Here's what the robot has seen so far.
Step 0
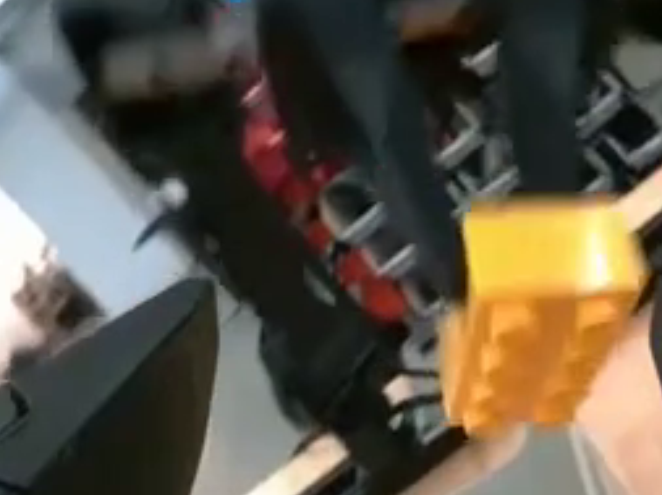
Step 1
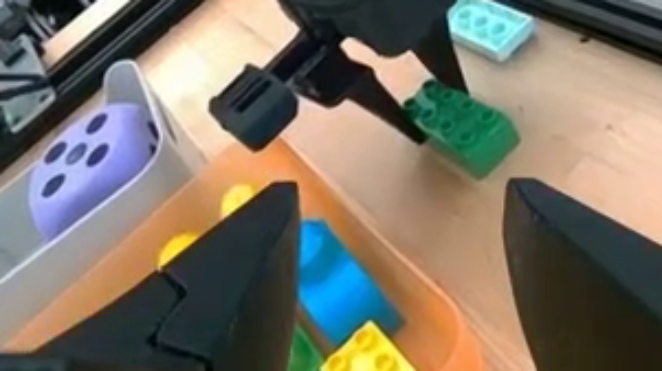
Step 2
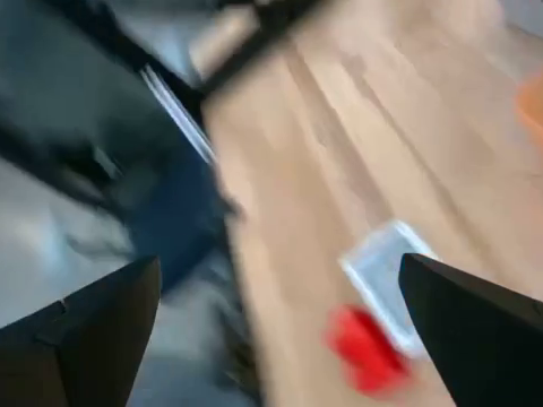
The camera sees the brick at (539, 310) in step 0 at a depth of 15.4 centimeters.
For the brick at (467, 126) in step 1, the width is 3.5 centimeters.
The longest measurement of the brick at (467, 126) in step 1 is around 6.3 centimeters.
